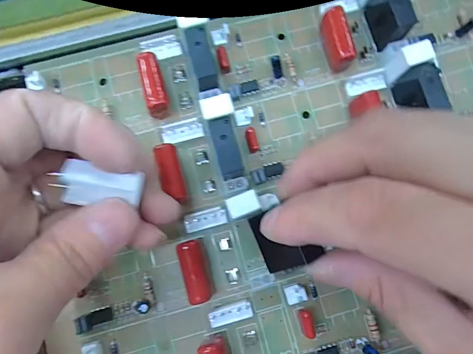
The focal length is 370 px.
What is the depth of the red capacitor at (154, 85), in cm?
17.9
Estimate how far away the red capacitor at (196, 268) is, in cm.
16.7
